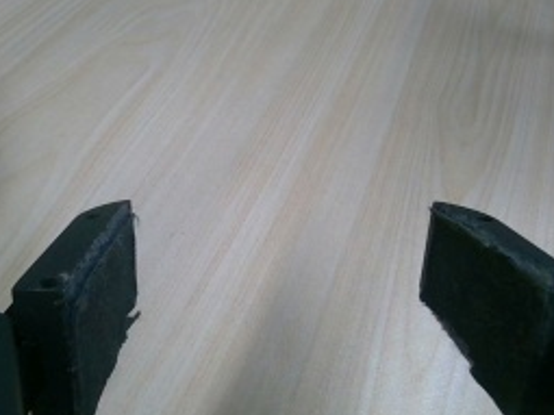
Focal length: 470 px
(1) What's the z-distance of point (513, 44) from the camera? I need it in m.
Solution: 0.291 meters
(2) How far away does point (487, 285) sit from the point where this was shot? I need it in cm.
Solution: 8.5 centimeters
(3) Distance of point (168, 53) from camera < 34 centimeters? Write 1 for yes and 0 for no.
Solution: 1
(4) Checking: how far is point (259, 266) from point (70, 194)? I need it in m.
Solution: 0.083 meters
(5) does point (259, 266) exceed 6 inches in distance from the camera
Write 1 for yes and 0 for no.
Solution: 1
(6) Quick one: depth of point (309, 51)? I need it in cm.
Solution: 26.3 centimeters
